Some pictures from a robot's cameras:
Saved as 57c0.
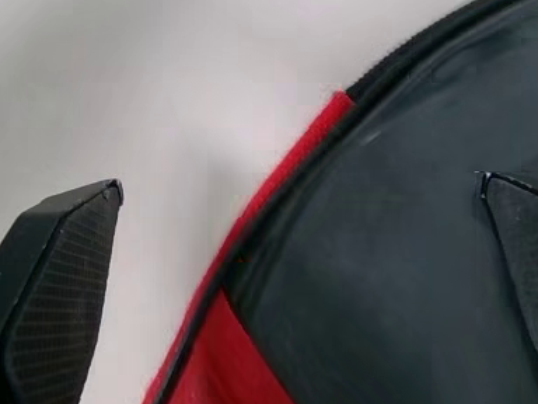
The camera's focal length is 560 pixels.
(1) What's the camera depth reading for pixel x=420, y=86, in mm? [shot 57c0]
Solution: 120 mm
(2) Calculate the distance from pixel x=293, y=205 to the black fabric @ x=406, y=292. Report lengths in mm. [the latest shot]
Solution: 27 mm
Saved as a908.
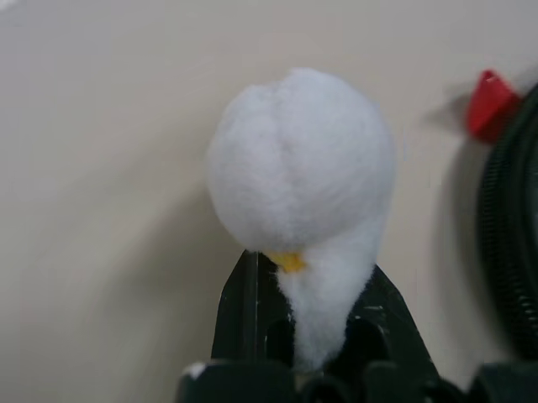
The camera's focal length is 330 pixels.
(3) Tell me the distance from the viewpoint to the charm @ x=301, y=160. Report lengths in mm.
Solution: 59 mm
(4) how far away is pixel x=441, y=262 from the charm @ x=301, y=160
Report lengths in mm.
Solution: 77 mm
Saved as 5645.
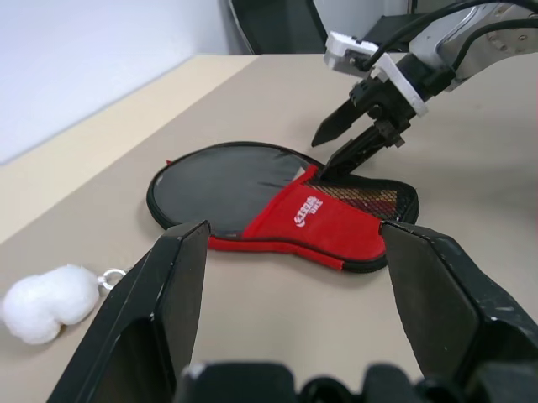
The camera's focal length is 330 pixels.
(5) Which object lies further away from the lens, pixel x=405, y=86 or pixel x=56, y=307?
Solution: pixel x=405, y=86
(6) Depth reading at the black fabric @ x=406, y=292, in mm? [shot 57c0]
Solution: 106 mm
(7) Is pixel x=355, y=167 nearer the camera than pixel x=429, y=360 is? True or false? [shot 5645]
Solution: false
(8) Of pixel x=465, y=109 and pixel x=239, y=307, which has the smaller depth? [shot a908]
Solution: pixel x=239, y=307
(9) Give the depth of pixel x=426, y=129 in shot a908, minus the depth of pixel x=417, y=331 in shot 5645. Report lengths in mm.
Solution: 55 mm
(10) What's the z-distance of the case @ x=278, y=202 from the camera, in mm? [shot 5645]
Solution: 335 mm
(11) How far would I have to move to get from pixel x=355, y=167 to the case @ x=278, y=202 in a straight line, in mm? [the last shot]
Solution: 94 mm
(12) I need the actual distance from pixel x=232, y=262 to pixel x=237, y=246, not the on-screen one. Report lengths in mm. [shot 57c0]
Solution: 6 mm
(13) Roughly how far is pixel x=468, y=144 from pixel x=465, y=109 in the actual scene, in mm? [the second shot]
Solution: 18 mm
